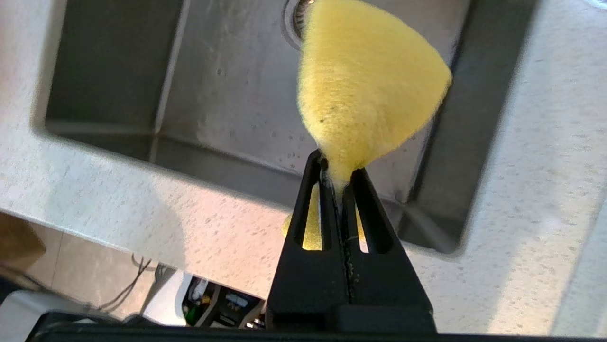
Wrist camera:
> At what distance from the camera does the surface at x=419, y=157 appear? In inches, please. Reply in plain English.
In this image, the depth of the surface at x=419, y=157 is roughly 20.0 in.
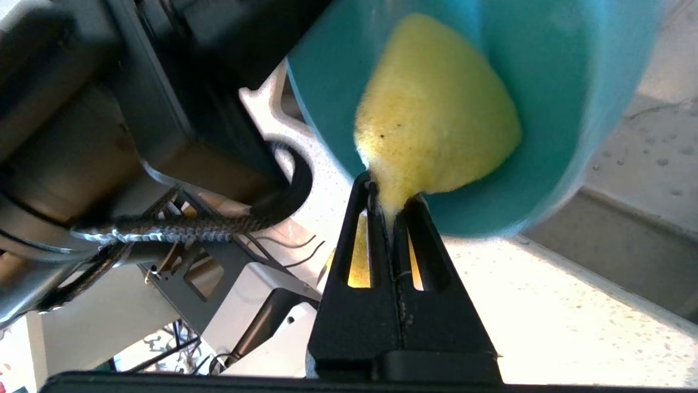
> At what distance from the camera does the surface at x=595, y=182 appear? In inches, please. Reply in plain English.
In this image, the depth of the surface at x=595, y=182 is roughly 16.1 in.
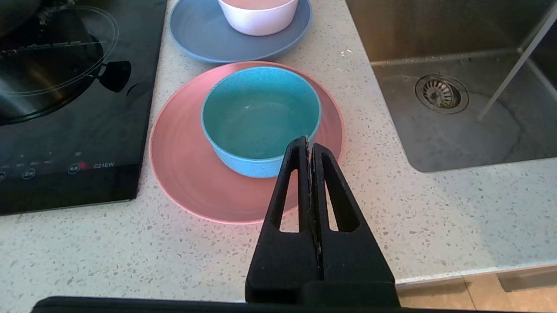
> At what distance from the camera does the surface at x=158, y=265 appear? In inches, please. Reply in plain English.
In this image, the depth of the surface at x=158, y=265 is roughly 10.1 in.
